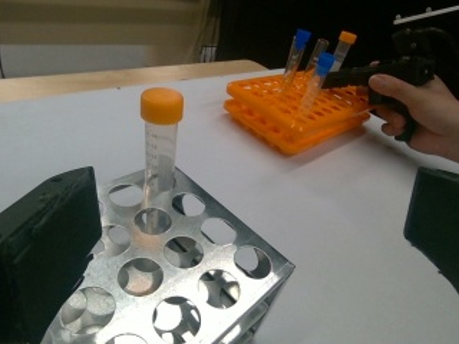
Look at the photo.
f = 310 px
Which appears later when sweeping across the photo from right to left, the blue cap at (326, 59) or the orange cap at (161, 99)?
the orange cap
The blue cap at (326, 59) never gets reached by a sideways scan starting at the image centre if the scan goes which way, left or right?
left
